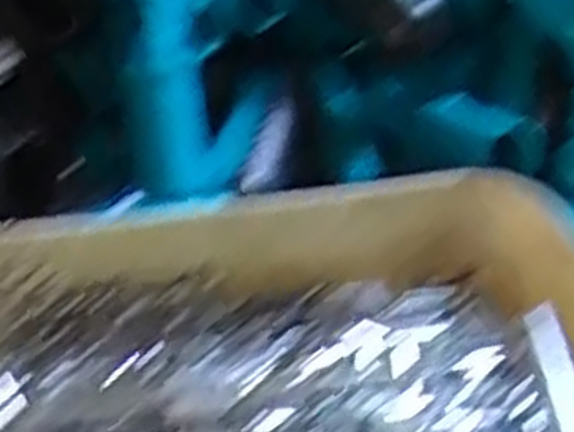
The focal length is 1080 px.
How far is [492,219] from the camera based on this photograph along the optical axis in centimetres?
45.5

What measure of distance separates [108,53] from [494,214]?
6.95 inches

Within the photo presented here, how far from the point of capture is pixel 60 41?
17.73 inches

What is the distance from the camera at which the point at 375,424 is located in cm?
37.6

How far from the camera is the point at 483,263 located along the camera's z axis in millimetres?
459

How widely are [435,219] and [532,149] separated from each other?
59 millimetres

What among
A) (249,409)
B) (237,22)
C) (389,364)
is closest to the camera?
(249,409)

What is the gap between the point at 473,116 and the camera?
1.614 feet

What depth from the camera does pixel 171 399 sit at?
0.373 m

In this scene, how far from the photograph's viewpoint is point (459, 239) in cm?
45.7

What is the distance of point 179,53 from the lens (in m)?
0.471

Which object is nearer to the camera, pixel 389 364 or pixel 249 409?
pixel 249 409

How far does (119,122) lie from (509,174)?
0.546ft

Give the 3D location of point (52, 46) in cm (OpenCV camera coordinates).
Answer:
(-9.6, -7.0, 45.1)

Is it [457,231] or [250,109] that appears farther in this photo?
[250,109]

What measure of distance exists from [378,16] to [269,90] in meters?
0.065

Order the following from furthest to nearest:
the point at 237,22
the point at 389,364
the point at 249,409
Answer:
the point at 237,22 > the point at 389,364 > the point at 249,409

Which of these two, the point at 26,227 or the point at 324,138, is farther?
the point at 324,138

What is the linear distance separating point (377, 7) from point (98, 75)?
14.5 centimetres

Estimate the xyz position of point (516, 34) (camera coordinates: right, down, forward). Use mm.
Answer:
(115, -91, 541)

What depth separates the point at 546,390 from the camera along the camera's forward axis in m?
0.404

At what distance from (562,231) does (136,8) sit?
0.661 feet

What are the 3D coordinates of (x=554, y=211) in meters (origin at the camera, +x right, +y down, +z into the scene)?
(0.111, -0.002, 0.445)
